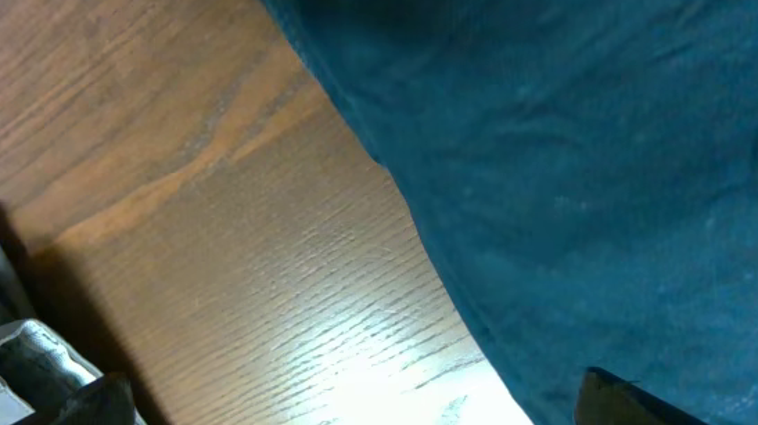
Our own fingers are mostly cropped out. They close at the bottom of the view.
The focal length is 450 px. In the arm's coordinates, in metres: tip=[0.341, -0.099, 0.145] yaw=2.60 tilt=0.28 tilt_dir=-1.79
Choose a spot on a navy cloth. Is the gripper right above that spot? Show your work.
Navy cloth: at (574, 121)
Going straight down, the gripper lands at: (378, 261)
Gap right in the picture ≈ 0.096 m
Gap up in the picture ≈ 0.074 m
Picture right, in the arm's axes = (cos(yaw), sin(yaw)) = (cos(2.60), sin(2.60)) = (-0.857, 0.516)
Picture up, in the arm's axes = (-sin(yaw), cos(yaw)) = (-0.516, -0.857)
Move = gap right × picture right + gap up × picture up = 0.096 × (-0.857, 0.516) + 0.074 × (-0.516, -0.857) = (-0.120, -0.014) m
Goal = tip + move = (0.341, -0.099) + (-0.120, -0.014) = (0.221, -0.113) m
Distance to move = √((-0.120)² + (-0.014)²) = 0.121 m
Lined up (within 0.02 m)? 0.121 ≥ 0.02, so no
